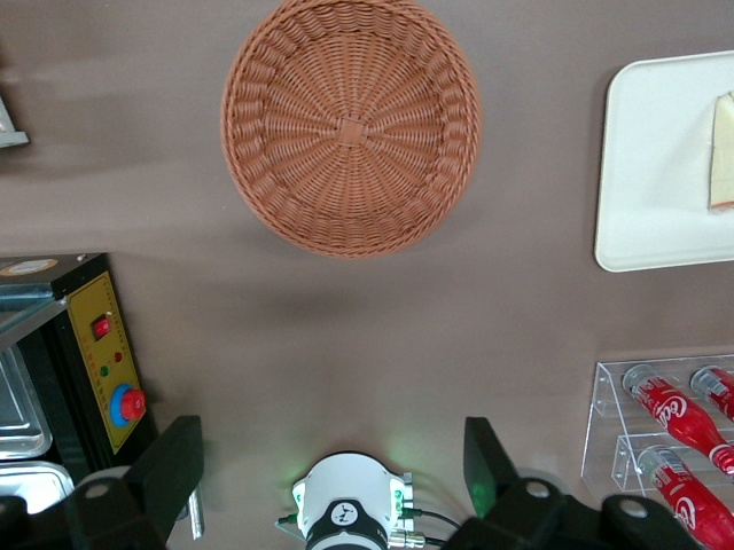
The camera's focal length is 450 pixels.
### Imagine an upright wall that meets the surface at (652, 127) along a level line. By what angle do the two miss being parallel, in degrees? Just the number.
89

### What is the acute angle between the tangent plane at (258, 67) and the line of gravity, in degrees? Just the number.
31

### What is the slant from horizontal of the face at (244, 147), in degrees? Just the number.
58

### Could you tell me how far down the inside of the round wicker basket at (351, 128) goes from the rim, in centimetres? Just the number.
5

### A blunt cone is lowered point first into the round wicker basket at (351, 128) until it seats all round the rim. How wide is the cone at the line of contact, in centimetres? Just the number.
27

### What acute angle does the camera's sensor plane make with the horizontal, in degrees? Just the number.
20

